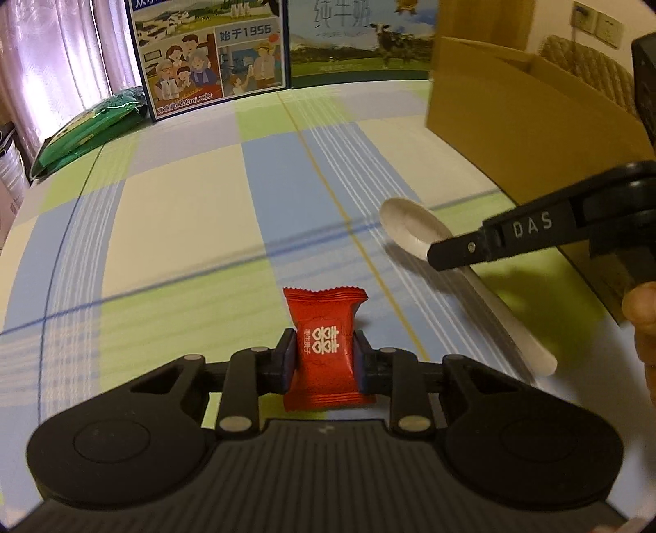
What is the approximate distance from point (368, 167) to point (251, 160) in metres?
0.122

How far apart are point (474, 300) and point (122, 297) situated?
26.8cm

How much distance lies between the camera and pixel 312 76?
0.424m

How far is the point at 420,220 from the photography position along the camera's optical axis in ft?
0.654

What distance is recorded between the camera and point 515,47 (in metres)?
0.625

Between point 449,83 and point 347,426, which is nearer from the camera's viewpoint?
point 347,426

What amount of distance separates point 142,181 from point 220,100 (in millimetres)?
198

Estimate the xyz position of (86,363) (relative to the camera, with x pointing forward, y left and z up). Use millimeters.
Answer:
(164, 176, -74)

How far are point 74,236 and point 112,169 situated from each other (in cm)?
11.4

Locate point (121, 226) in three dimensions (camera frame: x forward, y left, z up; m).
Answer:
(0.247, 0.197, 0.035)

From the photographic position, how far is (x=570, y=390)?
0.502 feet

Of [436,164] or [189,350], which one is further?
[436,164]

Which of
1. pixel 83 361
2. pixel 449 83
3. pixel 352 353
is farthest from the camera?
pixel 449 83

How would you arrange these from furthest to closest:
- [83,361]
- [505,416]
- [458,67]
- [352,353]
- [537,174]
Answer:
[458,67]
[537,174]
[83,361]
[352,353]
[505,416]

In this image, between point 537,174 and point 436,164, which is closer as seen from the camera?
point 537,174

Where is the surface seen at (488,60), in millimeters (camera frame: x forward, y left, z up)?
(220, -158, 198)

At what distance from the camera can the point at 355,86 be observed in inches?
17.39

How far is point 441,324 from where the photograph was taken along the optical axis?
0.633 ft

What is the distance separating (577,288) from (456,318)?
138 millimetres

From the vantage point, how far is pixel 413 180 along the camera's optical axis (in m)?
0.287

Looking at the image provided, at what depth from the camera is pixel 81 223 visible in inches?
9.85

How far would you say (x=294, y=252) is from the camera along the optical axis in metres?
0.230

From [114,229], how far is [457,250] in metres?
0.293
